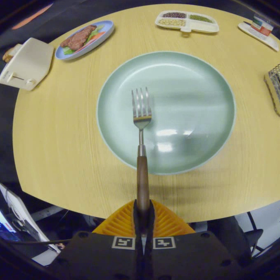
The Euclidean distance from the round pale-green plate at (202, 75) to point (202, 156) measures 14.6 cm.
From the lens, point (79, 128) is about 24.0 cm away.
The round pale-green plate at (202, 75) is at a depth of 16.8 cm.
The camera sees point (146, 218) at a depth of 10.6 cm.
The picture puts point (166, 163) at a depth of 18.3 cm.
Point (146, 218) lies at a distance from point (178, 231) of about 4.1 cm.
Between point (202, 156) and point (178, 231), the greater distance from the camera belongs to point (202, 156).
